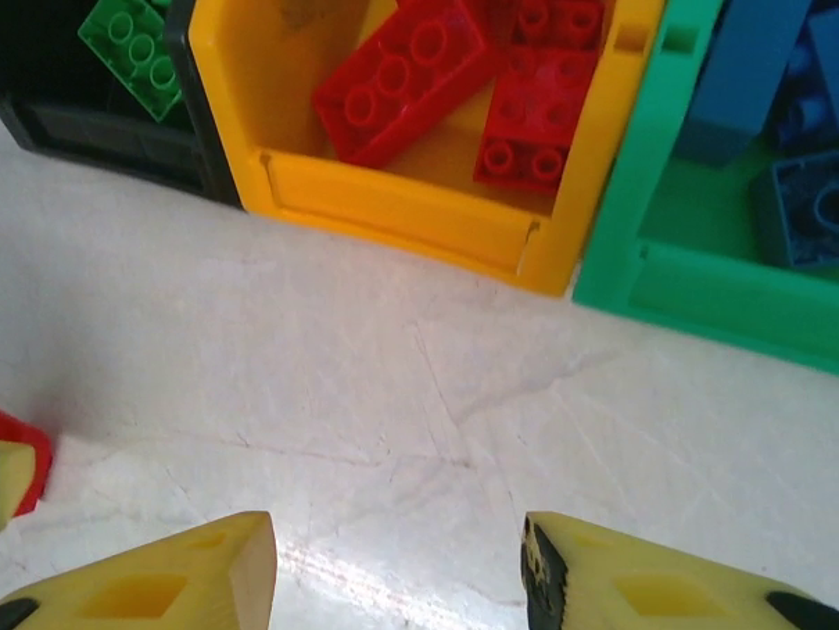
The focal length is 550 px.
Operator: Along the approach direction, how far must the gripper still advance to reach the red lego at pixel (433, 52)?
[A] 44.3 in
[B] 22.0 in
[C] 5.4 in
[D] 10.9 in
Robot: C
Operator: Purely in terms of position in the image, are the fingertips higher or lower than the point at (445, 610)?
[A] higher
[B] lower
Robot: A
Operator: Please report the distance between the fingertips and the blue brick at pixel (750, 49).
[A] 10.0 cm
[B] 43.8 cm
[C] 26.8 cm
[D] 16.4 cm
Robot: D
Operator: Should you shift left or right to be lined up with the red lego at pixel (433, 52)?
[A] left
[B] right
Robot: B
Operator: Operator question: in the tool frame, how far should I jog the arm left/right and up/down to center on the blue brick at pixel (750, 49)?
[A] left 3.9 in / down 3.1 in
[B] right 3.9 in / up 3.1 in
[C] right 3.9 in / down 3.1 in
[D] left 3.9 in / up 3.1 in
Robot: B
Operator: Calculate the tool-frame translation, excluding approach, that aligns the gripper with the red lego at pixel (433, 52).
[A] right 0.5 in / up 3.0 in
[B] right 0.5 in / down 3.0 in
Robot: A
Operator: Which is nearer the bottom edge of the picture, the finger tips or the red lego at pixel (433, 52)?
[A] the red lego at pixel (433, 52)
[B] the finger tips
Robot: B
